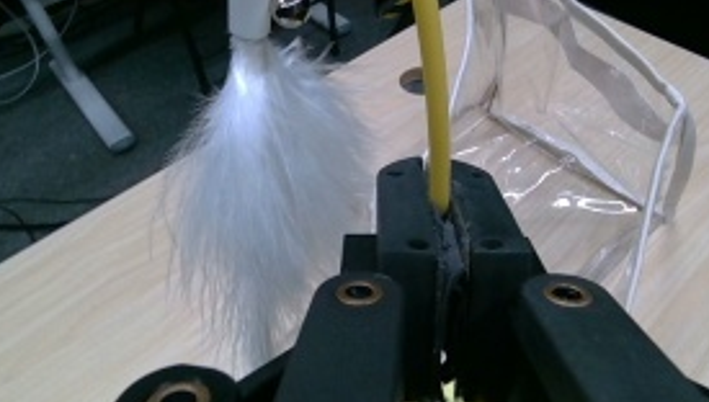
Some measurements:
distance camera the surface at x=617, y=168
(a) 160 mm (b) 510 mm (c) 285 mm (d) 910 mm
b
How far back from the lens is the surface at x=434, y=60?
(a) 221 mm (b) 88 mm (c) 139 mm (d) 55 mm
b
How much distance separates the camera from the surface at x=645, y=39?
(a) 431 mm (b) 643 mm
b
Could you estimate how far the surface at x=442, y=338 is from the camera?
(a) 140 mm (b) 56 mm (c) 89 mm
c
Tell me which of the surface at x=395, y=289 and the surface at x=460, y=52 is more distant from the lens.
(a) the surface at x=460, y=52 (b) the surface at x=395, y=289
a
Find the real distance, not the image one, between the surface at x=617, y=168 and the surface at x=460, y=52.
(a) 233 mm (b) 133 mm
a
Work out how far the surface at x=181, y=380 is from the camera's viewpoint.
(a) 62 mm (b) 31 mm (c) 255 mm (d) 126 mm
a
